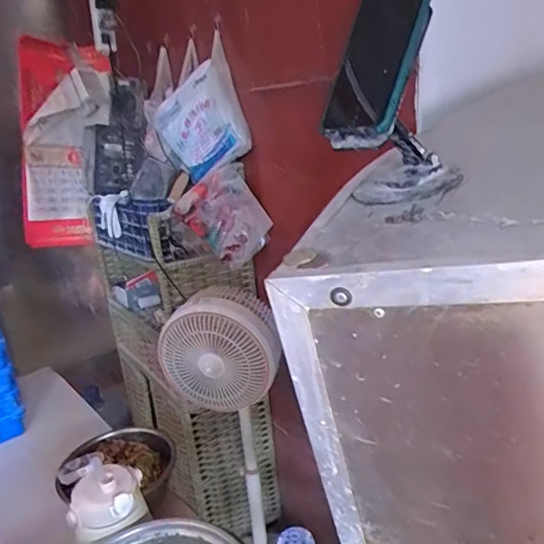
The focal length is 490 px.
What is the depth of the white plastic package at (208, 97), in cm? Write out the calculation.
Opposite edges: (215, 30), (251, 148)
True span ≈ 31.4 cm
Apparent span = √((251 − 215)² + (148 − 30)²) = 123 px
Distance from the camera = focal length × true span ÷ apparent span = 490 × 31.4 ÷ 123 = 125.1 cm
